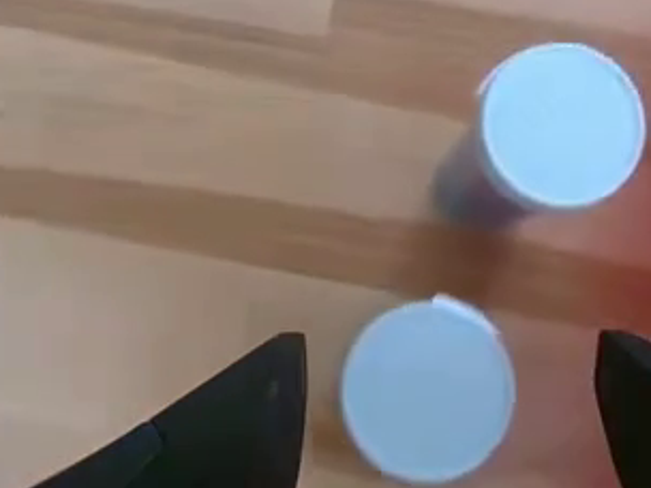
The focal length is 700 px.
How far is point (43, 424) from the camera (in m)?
0.15
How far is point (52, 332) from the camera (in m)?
0.16
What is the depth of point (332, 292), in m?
0.16
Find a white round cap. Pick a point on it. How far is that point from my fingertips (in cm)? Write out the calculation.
Where the fingertips would meet: at (462, 357), depth: about 10.9 cm
White round cap: at (427, 367), depth: about 10.3 cm
Ahead = object depth - fingertip depth = 10.3 - 10.9 = -0.6 cm
Right of the fingertips: about -0.6 cm
Down from the fingertips: about 0.0 cm
Straight-line distance = sqrt(ahead^2 + right^2 + down^2) = sqrt((-0.6)^2 + (-0.6)^2 + 0.0^2) = 0.8 cm
